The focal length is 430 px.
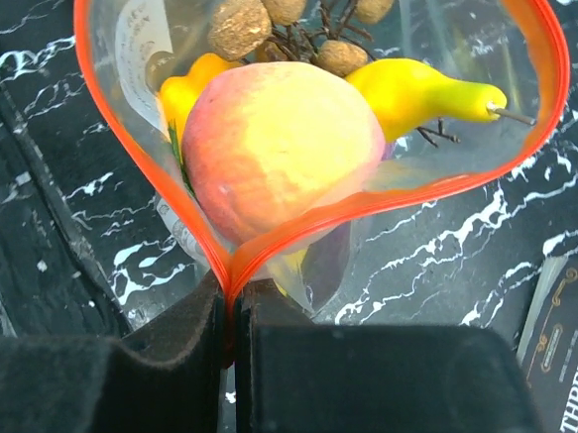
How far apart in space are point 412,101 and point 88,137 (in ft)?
0.933

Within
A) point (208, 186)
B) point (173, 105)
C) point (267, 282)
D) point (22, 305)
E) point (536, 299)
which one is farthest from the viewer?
point (536, 299)

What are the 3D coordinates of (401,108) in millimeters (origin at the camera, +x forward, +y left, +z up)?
(174, -44, 43)

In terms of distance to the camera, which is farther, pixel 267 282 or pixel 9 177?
pixel 9 177

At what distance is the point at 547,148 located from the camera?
0.404 m

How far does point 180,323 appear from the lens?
0.286ft

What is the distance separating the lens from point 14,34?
14.21 inches

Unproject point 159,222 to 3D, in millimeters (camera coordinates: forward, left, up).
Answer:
(347, 107, -5)

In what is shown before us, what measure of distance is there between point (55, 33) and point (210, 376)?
0.391 meters

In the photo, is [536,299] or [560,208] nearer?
[536,299]

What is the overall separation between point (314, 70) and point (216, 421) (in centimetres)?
11.7

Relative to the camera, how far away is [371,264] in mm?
362

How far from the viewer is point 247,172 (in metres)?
0.140

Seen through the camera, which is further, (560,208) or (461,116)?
(560,208)

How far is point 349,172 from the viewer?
145 mm

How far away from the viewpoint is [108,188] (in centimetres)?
34.6

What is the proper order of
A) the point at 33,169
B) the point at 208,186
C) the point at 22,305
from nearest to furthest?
the point at 208,186 → the point at 22,305 → the point at 33,169

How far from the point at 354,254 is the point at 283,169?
0.233 metres

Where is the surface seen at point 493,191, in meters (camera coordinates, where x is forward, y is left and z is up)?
(0.388, -0.178, 0.022)

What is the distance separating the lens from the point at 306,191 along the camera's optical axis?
0.457ft

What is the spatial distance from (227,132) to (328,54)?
0.255 ft

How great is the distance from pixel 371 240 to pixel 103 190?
0.743 ft

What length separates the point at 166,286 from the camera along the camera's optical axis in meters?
0.337
